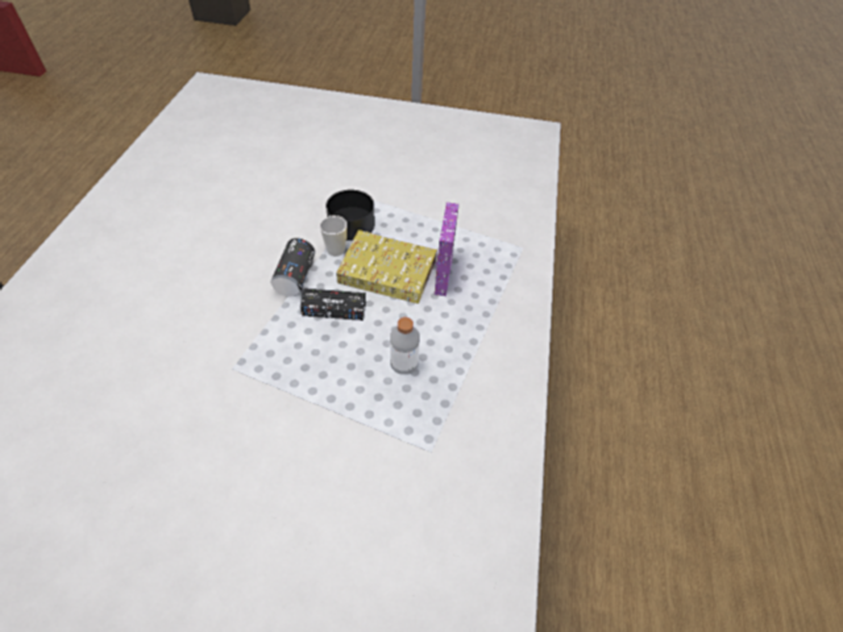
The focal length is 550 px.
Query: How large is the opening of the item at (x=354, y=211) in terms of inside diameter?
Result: 112 millimeters.
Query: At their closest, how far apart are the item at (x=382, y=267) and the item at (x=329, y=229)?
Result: 16 millimeters.
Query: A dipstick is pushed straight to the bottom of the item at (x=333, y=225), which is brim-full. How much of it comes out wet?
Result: 76 millimeters.
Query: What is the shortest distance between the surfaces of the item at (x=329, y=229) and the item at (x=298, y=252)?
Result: 27 millimeters.
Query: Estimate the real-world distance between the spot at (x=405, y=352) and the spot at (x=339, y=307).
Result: 198 millimeters.
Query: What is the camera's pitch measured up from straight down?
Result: 39°.
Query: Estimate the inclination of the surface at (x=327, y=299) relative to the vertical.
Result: 90°.
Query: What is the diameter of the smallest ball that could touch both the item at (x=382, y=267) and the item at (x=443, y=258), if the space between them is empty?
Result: 9 millimeters.
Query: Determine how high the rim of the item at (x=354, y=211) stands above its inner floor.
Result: 55 millimeters.
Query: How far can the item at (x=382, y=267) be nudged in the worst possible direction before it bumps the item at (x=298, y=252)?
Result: 61 millimeters.
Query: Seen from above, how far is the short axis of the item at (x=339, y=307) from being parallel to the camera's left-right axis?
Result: 89°.
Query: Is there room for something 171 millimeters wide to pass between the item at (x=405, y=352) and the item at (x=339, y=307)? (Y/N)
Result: N.
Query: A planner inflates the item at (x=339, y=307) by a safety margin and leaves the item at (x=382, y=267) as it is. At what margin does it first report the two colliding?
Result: 31 millimeters.
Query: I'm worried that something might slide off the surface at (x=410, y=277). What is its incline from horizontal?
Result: 0°.
